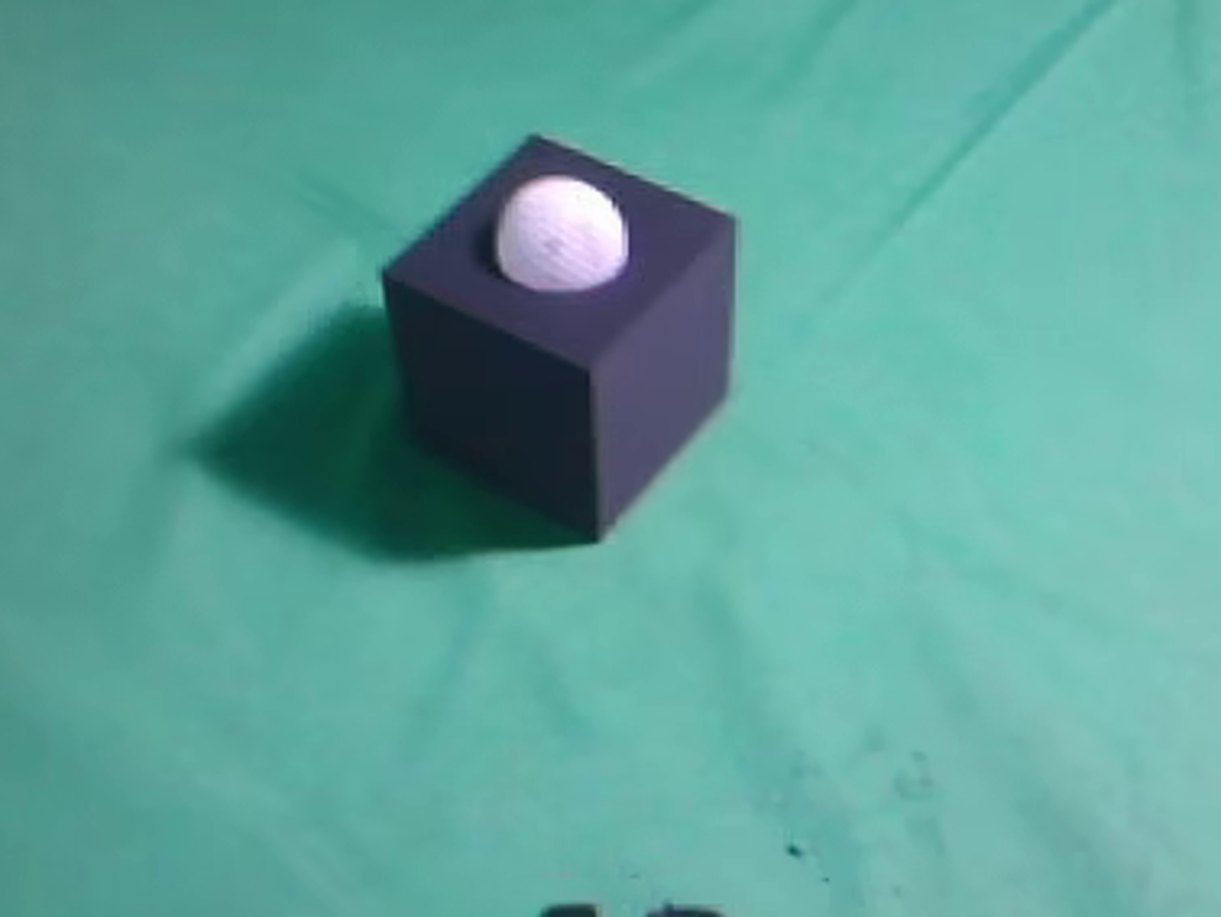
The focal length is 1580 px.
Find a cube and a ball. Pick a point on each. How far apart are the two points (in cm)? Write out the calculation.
Cube: pixel (587, 380), depth ≈ 46.3 cm
Ball: pixel (561, 231), depth ≈ 47.7 cm
Gap in the image plane ≈ 4.7 cm
Depth gap = 47.7 − 46.3 = 1.4 cm
Total distance = √(gap in the image plane² + depth gap²) = √(4.7² + 1.4²) = 4.9 cm
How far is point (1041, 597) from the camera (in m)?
0.50
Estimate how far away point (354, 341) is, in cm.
58.1
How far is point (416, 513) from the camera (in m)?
0.53
